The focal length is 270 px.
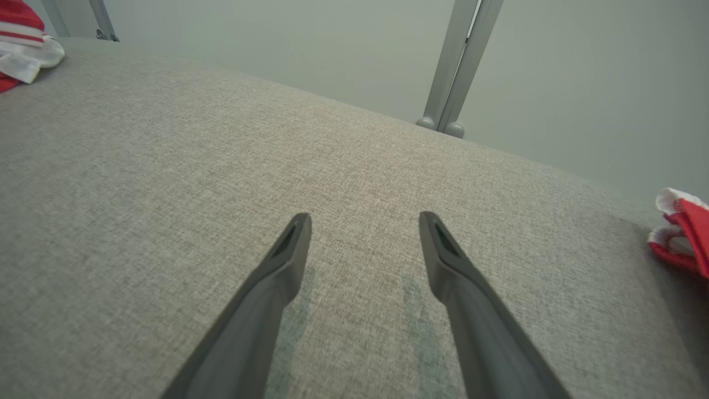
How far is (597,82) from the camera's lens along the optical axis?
42.3cm

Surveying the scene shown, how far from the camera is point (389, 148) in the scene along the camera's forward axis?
8.88 inches

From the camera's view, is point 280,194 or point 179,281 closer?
point 179,281

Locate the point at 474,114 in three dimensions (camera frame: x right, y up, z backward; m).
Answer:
(0.232, 0.163, -0.529)

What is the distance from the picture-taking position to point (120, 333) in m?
0.102

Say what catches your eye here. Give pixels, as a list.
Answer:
- garment (22, 52)

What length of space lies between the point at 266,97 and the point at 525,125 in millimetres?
465

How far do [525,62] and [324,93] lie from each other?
0.392m

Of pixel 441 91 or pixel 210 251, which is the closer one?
pixel 210 251

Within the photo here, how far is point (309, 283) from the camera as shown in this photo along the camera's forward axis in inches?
4.89

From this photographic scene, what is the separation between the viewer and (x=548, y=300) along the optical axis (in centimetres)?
12.9

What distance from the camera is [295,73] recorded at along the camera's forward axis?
2.028 feet

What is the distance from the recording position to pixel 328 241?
5.63 inches

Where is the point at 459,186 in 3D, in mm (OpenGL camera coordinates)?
(75, 8, -196)

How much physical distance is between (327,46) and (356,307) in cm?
56.7

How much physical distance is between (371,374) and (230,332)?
62mm

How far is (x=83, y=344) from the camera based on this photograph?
0.098 metres

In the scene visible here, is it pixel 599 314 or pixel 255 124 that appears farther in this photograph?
pixel 255 124
